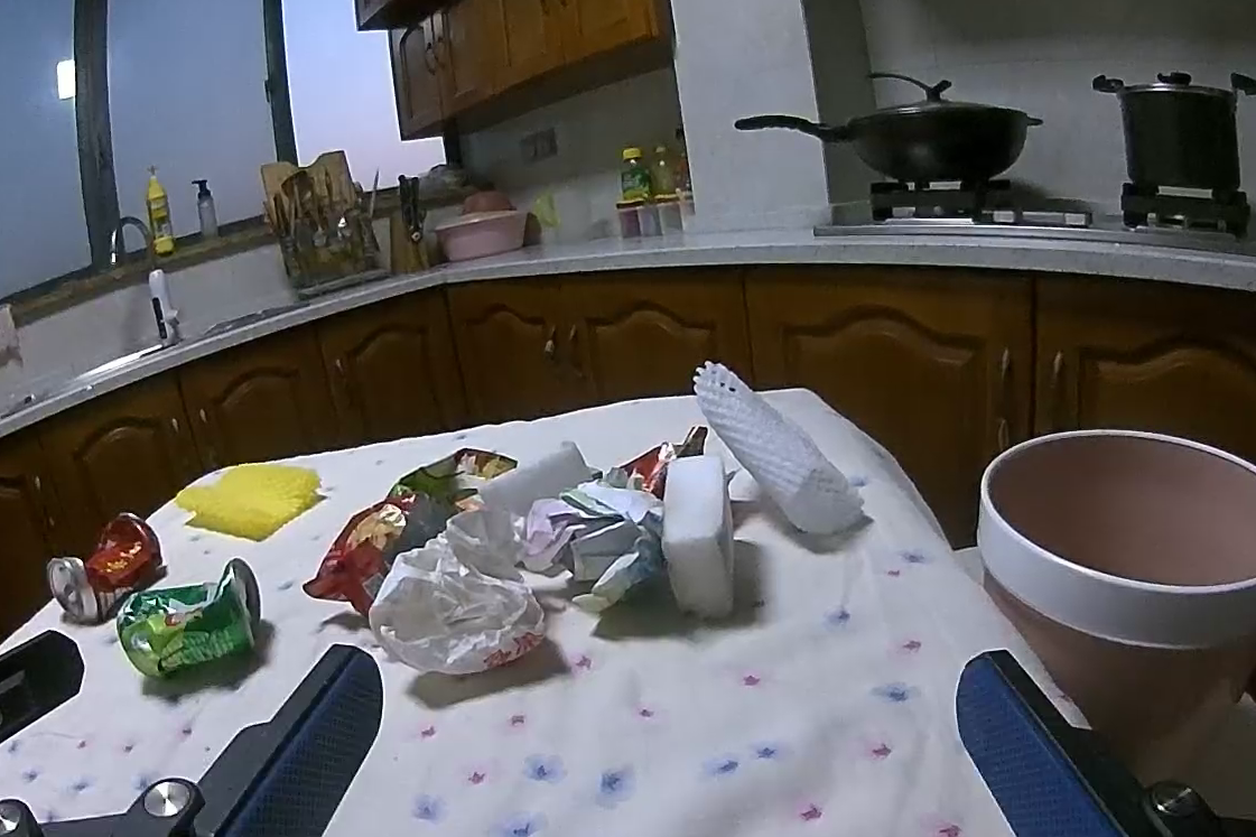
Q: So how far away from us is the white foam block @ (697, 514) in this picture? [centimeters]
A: 31.6
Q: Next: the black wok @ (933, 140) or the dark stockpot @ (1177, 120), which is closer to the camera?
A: dark stockpot
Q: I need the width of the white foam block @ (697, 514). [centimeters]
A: 3.0
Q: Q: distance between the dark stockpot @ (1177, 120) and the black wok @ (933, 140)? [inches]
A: 15.9
